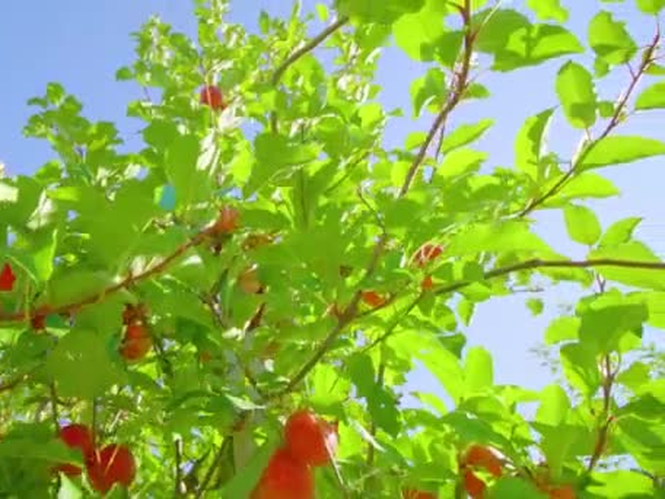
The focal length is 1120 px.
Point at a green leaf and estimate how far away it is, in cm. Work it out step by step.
Pixel: (83, 365)
Endpoints: (53, 350), (120, 383)
Apparent size = √((120 - 53)² + (383 - 350)²) = 75 px
Physical size ≈ 5.7 cm
Depth = focal length × physical size / apparent size = 1120 × 5.7 / 75 = 85.1 cm
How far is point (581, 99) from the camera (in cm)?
87.8
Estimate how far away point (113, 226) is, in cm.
74.9
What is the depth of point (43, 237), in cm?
74.1
